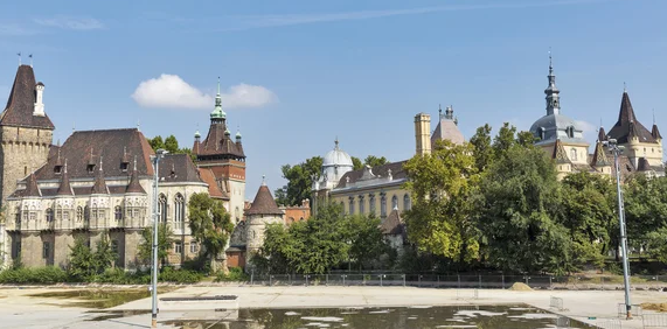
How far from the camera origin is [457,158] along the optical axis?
2365 inches

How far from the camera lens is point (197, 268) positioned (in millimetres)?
76496

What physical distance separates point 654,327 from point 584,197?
27808 millimetres

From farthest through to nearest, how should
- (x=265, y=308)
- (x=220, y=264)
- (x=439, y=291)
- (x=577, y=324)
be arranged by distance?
(x=220, y=264)
(x=439, y=291)
(x=265, y=308)
(x=577, y=324)

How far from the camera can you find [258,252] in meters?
71.8

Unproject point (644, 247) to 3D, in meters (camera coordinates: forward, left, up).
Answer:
(58.26, -25.84, -6.95)

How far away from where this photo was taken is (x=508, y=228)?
55.4 m

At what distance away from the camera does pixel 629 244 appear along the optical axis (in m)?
57.0

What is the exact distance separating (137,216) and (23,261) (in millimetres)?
14332

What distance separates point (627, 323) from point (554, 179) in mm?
27135

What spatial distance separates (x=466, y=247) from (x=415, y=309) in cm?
1856

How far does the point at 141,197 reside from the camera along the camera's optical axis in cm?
7876

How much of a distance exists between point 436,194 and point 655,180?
63.6 feet

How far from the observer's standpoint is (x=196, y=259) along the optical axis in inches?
3078

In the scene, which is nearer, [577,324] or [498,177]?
[577,324]

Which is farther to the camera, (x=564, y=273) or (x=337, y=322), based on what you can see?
(x=564, y=273)

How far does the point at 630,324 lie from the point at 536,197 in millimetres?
24172

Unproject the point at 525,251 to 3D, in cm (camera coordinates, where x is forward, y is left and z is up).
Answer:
(5463, -1496, -680)

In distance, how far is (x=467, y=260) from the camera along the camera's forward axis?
57047 millimetres

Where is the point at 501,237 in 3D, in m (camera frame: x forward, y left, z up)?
(56.40, -13.56, -5.89)

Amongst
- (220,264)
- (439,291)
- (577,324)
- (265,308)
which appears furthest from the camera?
(220,264)

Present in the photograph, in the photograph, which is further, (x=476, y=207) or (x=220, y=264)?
(x=220, y=264)

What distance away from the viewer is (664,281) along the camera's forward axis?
53.6 m
